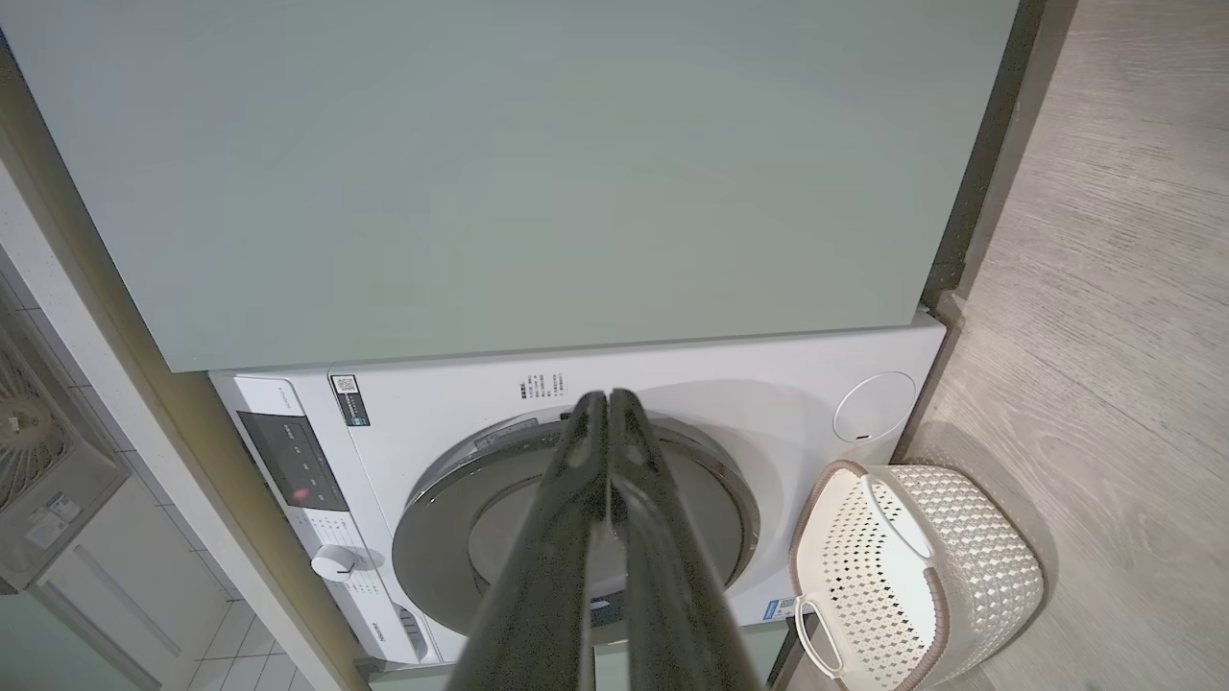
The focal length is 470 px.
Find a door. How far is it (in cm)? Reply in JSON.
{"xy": [443, 518], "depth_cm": 55.6}
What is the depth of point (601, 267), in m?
0.443
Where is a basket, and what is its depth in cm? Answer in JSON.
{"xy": [969, 567], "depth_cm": 43.9}
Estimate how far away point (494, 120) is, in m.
0.370
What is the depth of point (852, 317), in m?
0.514
